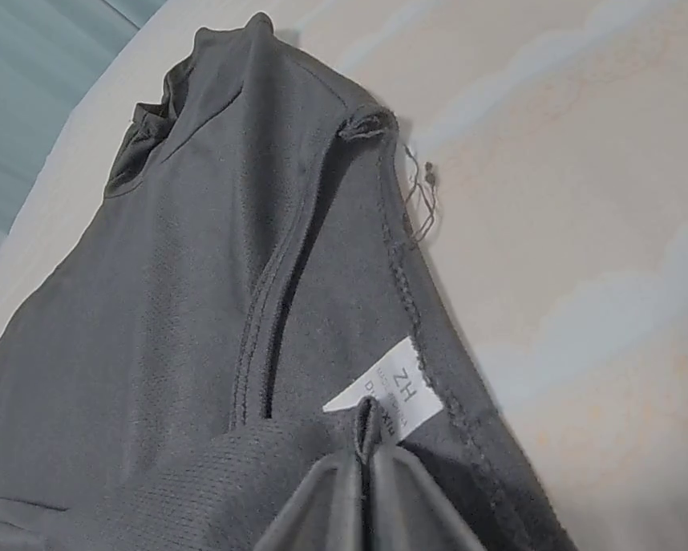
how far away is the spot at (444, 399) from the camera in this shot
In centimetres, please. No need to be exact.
9
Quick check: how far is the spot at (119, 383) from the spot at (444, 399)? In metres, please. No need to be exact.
0.14
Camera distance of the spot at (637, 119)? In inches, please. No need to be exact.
3
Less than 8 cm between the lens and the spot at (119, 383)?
No
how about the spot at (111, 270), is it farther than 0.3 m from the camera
No
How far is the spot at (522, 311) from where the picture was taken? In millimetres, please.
84
